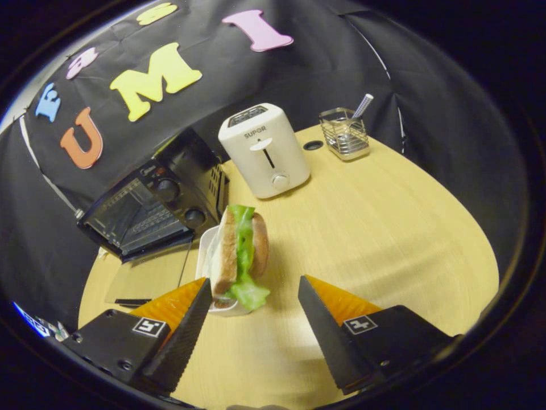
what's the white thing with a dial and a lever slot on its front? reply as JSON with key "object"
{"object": "toaster"}
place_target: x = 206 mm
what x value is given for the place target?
The place target's x is 206 mm.
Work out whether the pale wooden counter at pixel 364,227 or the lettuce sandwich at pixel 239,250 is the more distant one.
The pale wooden counter is deeper.
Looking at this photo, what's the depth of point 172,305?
85 mm.
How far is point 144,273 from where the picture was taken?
About 312 mm from the camera.
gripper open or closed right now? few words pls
open, jaws apart
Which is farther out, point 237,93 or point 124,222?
My answer is point 237,93.
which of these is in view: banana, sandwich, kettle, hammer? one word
sandwich
